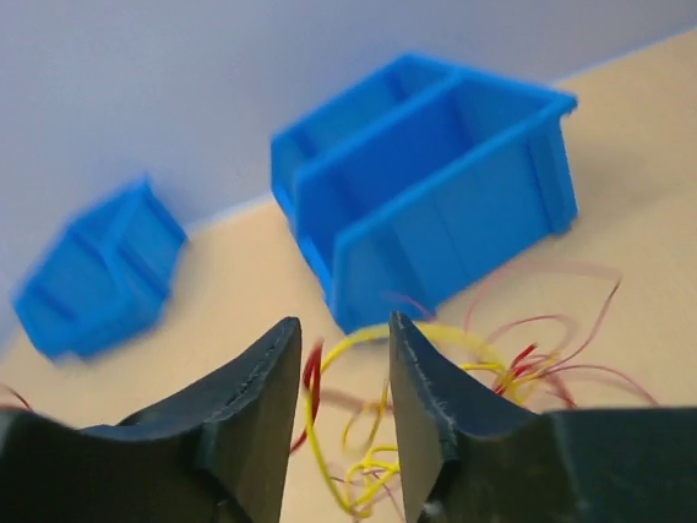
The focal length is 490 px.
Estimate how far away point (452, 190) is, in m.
0.355
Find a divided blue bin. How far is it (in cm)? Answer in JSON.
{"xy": [412, 143], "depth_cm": 47.6}
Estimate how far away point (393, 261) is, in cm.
36.8
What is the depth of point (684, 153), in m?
0.416
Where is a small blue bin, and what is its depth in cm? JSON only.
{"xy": [98, 290], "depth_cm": 71.1}
